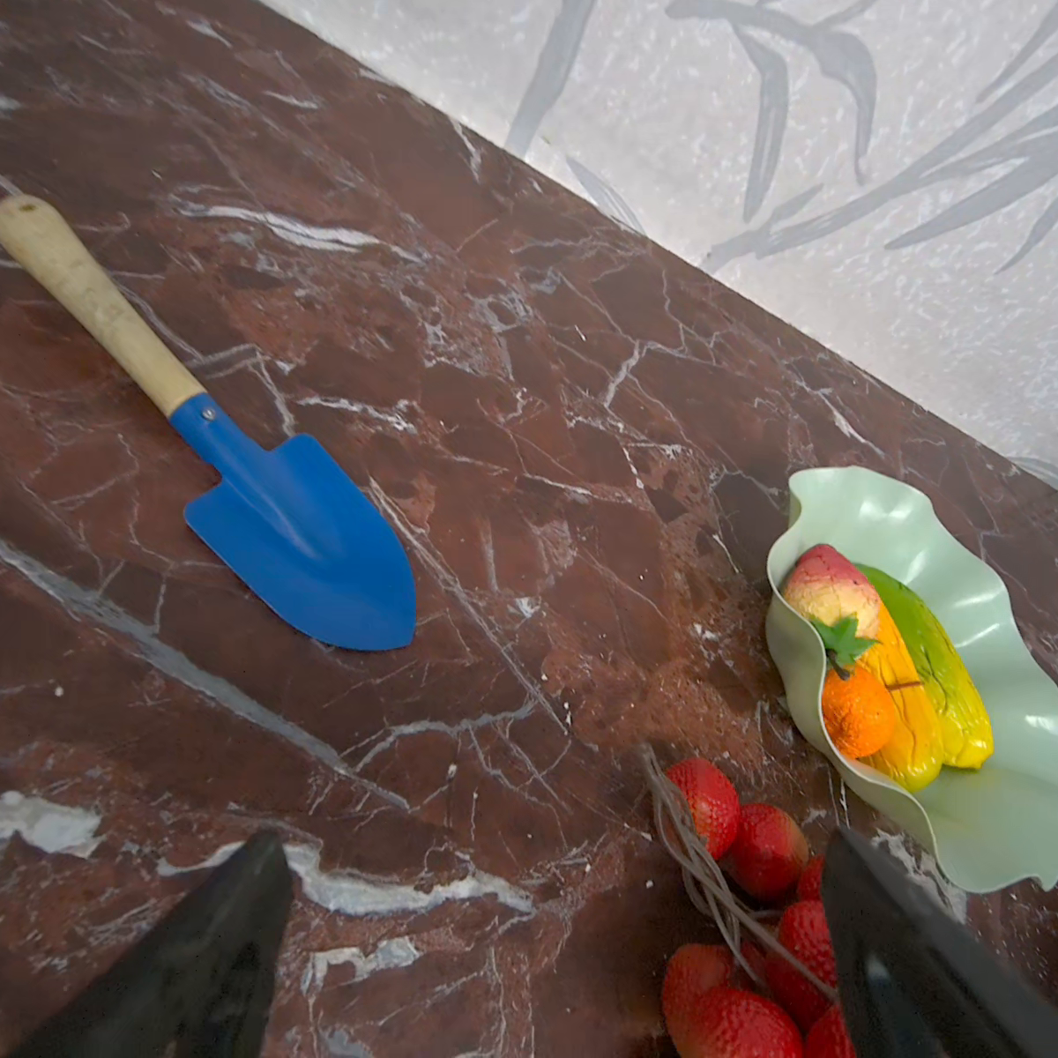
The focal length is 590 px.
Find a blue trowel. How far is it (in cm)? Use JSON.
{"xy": [298, 549], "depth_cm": 24.0}
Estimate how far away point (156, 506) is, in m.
0.226
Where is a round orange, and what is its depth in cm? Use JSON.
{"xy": [858, 712], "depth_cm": 30.2}
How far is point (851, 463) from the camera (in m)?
0.515
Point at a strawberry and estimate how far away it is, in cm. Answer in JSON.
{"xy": [833, 587], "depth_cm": 30.4}
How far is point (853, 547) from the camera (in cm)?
40.0
